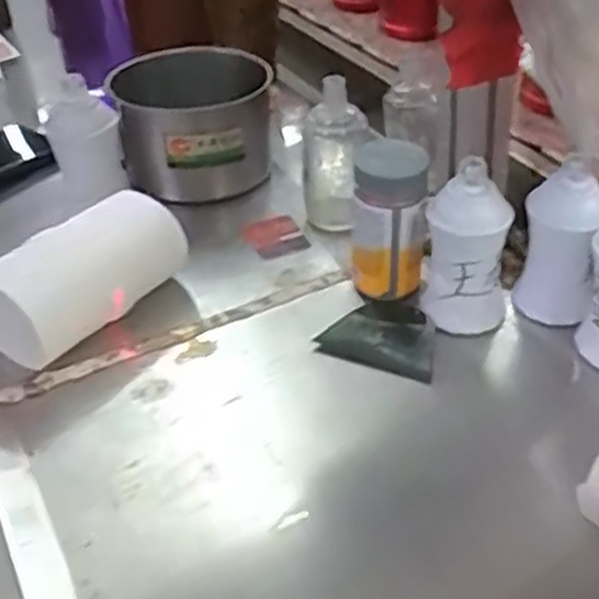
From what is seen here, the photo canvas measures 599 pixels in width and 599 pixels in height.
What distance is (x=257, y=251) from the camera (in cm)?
64.3

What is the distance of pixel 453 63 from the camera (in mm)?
532

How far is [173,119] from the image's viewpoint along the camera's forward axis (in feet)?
2.20

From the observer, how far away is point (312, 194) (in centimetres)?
68.3

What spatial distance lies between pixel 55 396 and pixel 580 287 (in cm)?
35.2

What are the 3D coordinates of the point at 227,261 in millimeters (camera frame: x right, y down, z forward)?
(-55, -30, 634)

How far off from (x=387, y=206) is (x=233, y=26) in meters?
0.42

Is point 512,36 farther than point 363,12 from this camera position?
No

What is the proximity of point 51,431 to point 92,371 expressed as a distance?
4.5 centimetres

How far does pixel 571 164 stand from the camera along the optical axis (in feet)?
1.66

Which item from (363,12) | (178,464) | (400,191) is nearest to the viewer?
(178,464)

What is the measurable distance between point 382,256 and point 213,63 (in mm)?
314

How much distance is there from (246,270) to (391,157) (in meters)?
0.15

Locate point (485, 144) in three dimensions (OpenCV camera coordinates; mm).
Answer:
(136, -114, 574)

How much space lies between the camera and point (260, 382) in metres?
0.53

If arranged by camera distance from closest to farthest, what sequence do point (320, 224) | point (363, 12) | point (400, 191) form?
point (400, 191)
point (320, 224)
point (363, 12)

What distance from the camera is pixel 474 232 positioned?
0.50 metres

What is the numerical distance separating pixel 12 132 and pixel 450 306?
0.48 m

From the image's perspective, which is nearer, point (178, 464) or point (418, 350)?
point (178, 464)

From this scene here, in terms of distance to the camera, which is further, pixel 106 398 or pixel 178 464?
pixel 106 398

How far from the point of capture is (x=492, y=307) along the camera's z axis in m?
0.55

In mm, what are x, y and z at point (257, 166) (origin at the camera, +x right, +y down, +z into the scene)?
(-36, -116, 703)

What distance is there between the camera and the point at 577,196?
50.6 centimetres
